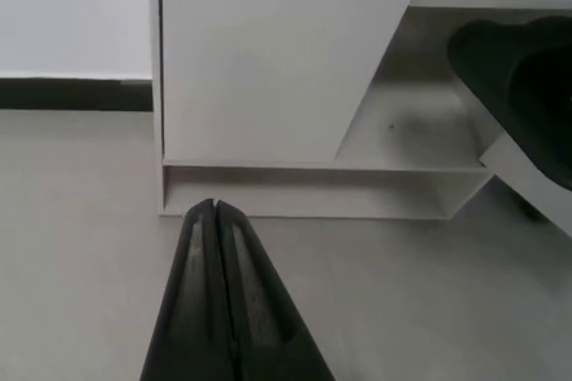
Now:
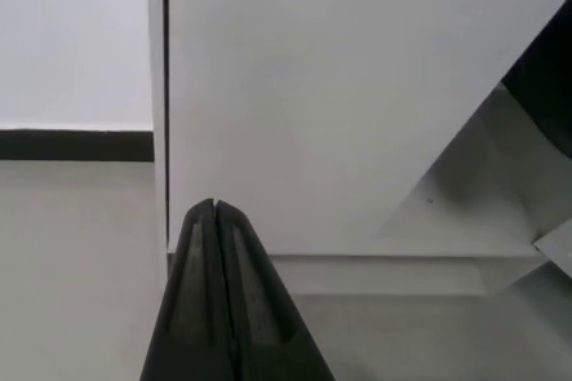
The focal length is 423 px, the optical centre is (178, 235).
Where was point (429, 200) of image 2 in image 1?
[391, 126]
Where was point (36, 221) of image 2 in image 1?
[47, 158]
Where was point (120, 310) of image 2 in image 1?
[123, 228]
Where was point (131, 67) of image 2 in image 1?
[131, 16]
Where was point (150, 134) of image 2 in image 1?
[148, 82]
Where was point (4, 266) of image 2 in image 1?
[20, 194]
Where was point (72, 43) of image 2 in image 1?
out of view
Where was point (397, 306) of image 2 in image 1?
[367, 226]
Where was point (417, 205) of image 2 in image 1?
[379, 129]
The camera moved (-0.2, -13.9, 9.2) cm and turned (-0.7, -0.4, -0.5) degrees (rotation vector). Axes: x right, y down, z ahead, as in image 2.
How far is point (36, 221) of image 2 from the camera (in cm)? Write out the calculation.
In image 1: (47, 158)
Lens distortion: small
Corrected for the turn = (47, 158) rotated by (0.7, 0.4, 0.5) degrees = (51, 152)
Parallax in y = 152 - 221 = -69 px
Pixels from centre = 152 - 235 = -83 px
Depth = (focal length * move down - pixels from centre * move ahead) / parallax = (423 * (-13.9) - (-83) * 9.2) / (-69) = (-5879.7 - (-763.6)) / (-69) = -5116.1 / (-69) = 74.1 cm
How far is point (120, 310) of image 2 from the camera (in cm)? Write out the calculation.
In image 1: (123, 228)
Lens distortion: small
Corrected for the turn = (123, 228) rotated by (0.7, 0.4, 0.5) degrees = (126, 222)
Parallax in y = 222 - 310 = -88 px
Pixels from centre = 222 - 235 = -13 px
Depth = (focal length * move down - pixels from centre * move ahead) / parallax = (423 * (-13.9) - (-13) * 9.2) / (-88) = (-5879.7 - (-119.6)) / (-88) = -5760.1 / (-88) = 65.5 cm
